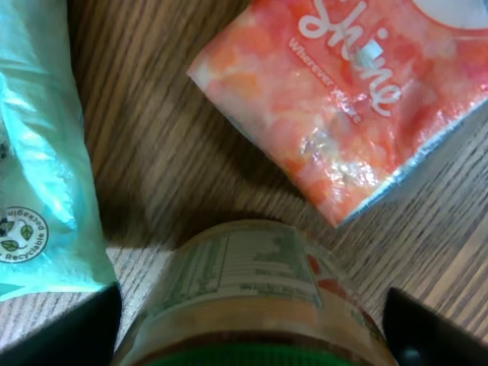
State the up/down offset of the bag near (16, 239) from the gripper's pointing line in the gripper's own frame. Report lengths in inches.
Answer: 0.9 inches up.
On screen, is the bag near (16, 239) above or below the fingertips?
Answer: Above.
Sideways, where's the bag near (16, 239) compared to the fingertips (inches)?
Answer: 2.4 inches to the left.
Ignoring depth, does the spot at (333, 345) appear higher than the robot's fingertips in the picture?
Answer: No.
